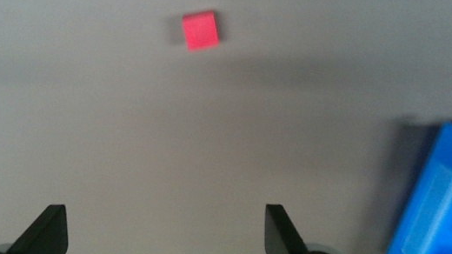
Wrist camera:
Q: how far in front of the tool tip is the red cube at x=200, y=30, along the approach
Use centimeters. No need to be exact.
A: 22 cm
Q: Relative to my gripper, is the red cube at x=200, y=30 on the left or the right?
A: right
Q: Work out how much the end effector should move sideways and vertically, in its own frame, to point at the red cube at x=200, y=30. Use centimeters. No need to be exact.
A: 2 cm to the right and 12 cm up
